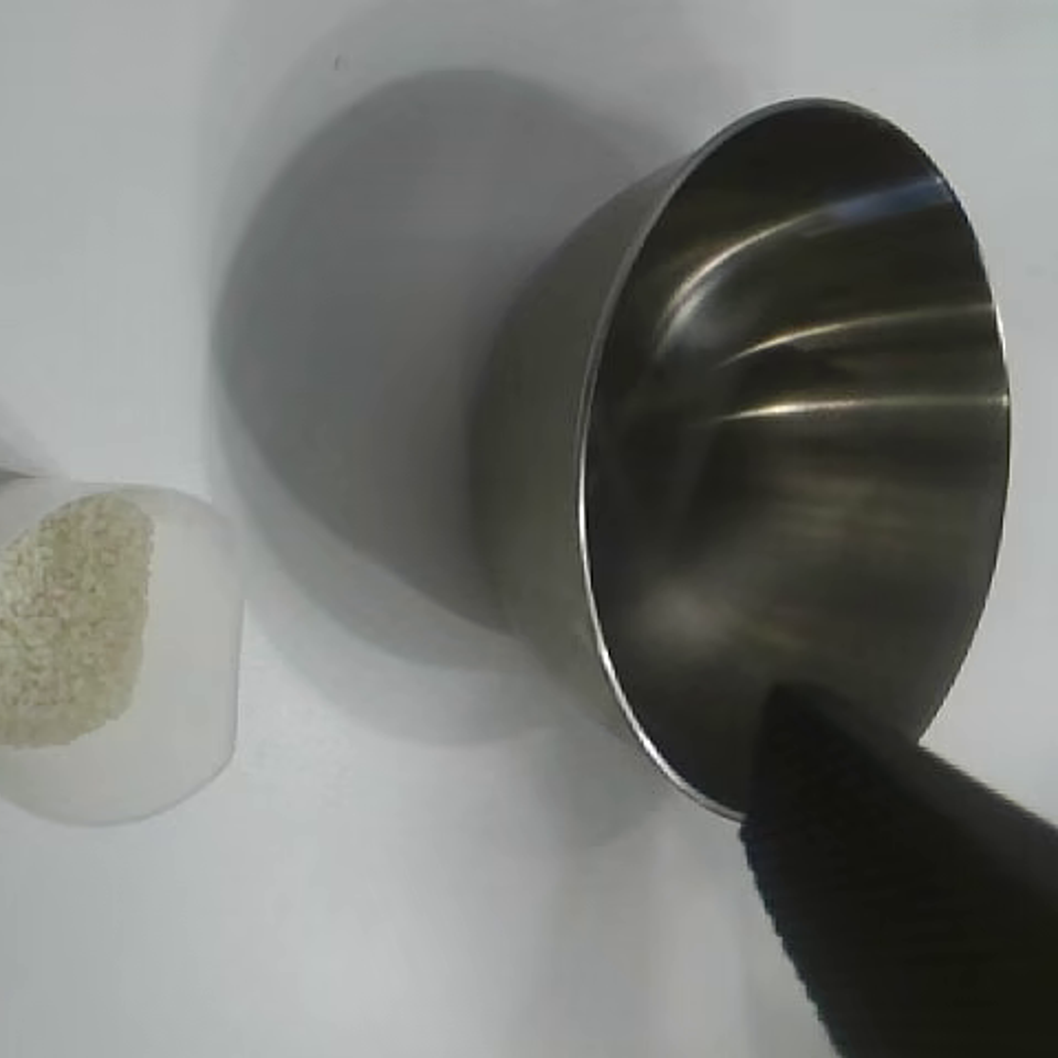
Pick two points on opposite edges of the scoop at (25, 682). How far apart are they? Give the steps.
Real size: about 8.3 cm
Endpoints: (18, 804), (37, 478)
Size in the image = sqrt((37 - 18)^2 + (804 - 478)^2) = 327 px
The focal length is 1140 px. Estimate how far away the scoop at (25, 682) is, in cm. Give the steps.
Depth = focal length * real size / size in the image = 1140 * 8.3 / 327 = 28.9 cm
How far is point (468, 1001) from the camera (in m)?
0.42
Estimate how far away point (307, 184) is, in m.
0.36
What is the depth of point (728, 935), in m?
0.51
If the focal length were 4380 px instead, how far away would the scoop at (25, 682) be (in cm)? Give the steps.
Depth = focal length * real size / size in the image = 4380 * 8.3 / 327 = 111.2 cm
